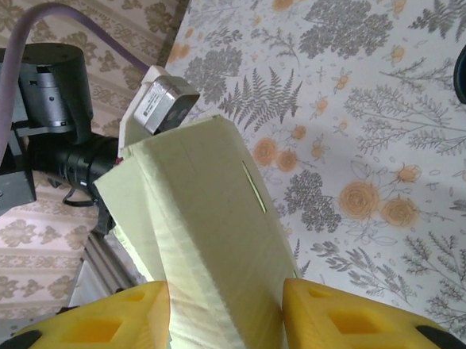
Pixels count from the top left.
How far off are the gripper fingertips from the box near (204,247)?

Straight-line range from the fingertips to the box near (204,247): 0.019 meters.

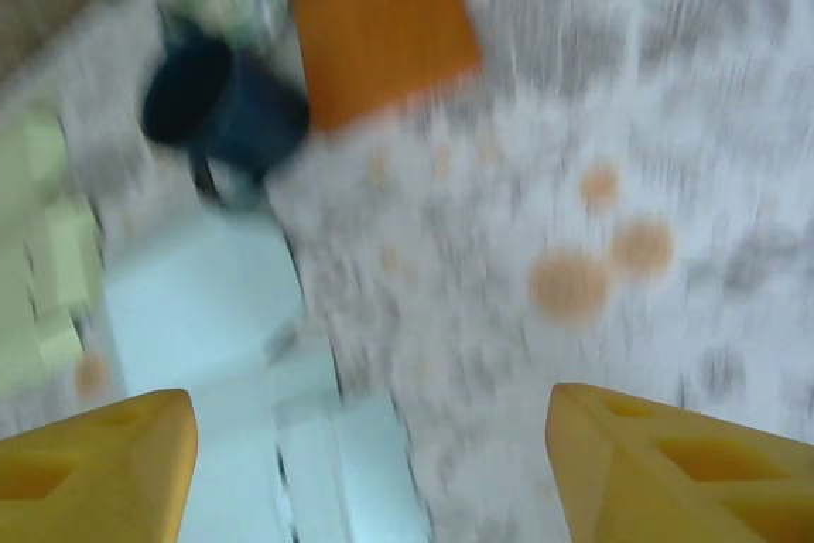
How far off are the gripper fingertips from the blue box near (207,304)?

Straight-line range from the fingertips to the blue box near (207,304): 0.351 meters.

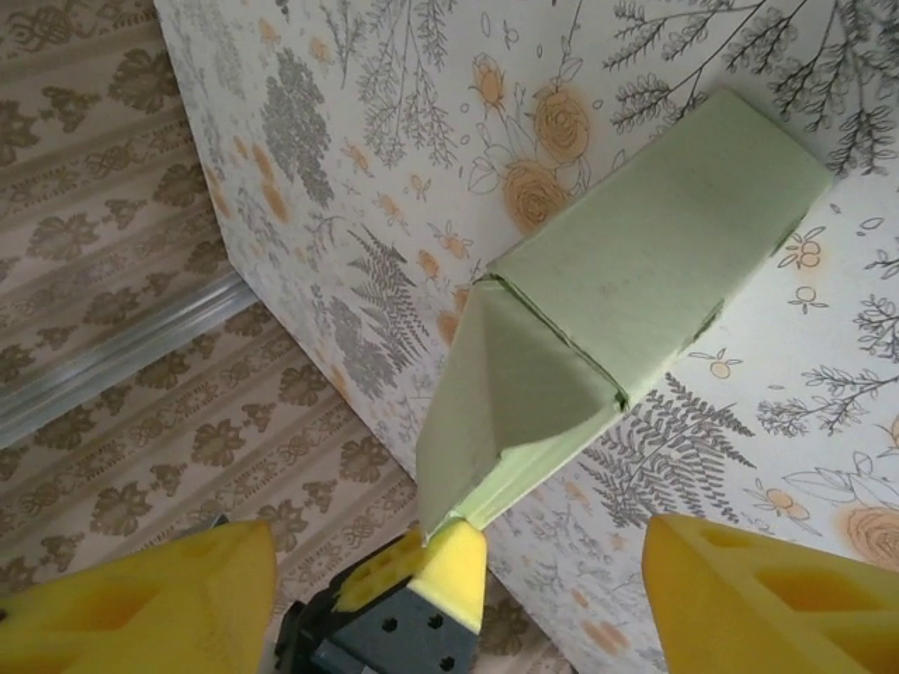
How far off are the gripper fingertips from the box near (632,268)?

Straight-line range from the fingertips to the box near (632,268): 0.069 meters.

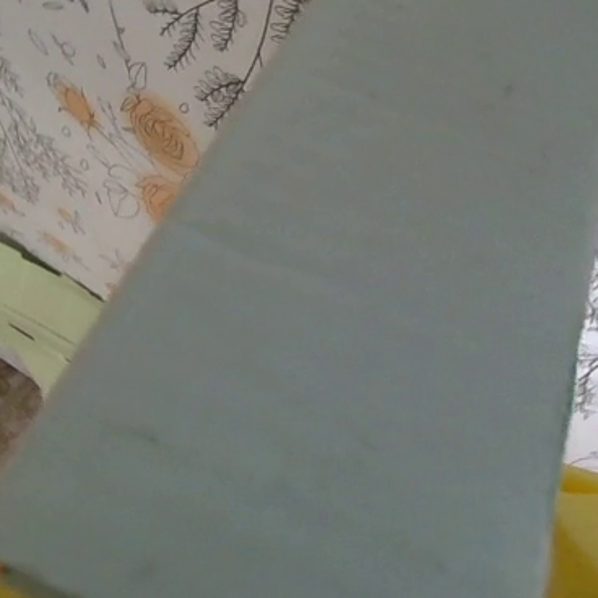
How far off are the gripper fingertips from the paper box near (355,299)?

Straight-line range from the fingertips to the paper box near (355,299): 0.043 meters.

